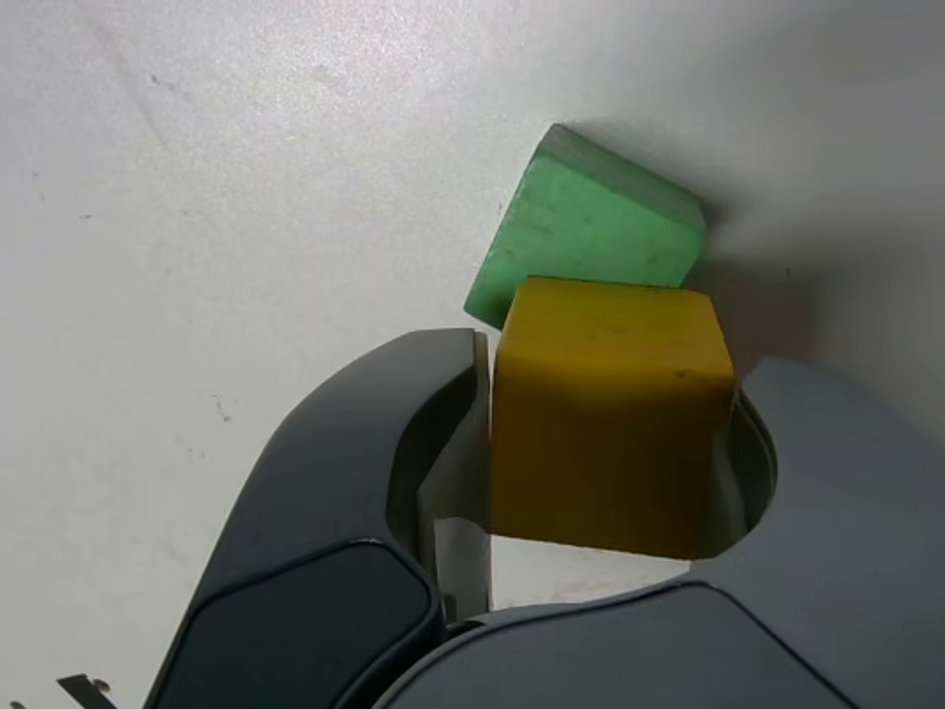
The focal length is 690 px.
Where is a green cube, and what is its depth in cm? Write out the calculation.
Position in the image: (589, 216)
Edges: (507, 215), (647, 285)
Size in the image = √((647 − 507)² + (285 − 215)²) = 157 px
Real size ≈ 3.5 cm
Depth = focal length × real size / size in the image = 690 × 3.5 / 157 = 15.4 cm
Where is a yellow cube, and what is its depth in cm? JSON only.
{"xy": [614, 374], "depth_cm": 11.6}
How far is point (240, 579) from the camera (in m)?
0.074
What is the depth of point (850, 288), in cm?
17.7
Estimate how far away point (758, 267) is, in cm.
17.9
